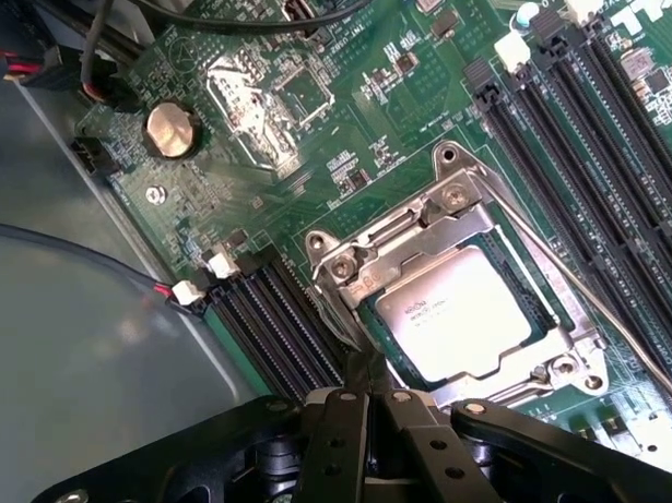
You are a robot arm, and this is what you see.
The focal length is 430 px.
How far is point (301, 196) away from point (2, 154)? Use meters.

Approximately 0.105 m.

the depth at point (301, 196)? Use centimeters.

Approximately 16.2 cm.

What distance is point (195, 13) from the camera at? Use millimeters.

Approximately 155 mm.

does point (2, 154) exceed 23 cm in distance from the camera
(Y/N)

N.

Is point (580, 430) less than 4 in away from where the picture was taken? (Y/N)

N.

